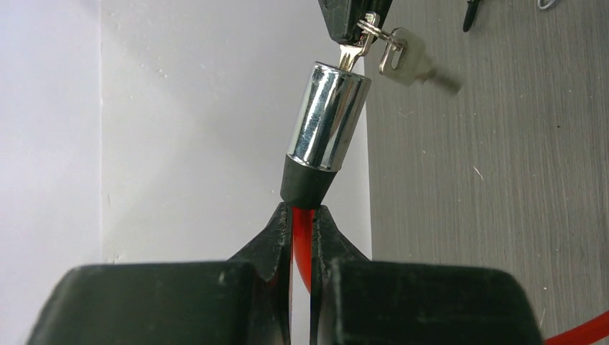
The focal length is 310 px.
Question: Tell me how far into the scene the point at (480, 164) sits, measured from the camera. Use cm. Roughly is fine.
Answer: 43 centimeters

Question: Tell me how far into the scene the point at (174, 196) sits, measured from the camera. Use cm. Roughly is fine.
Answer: 67 centimeters

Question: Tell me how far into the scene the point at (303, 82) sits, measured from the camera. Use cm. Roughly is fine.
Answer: 74 centimeters

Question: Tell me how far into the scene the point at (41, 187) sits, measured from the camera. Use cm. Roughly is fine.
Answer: 61 centimeters

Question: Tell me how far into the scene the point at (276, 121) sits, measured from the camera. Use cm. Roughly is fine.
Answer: 72 centimeters

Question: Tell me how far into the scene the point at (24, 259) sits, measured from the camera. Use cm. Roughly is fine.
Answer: 61 centimeters

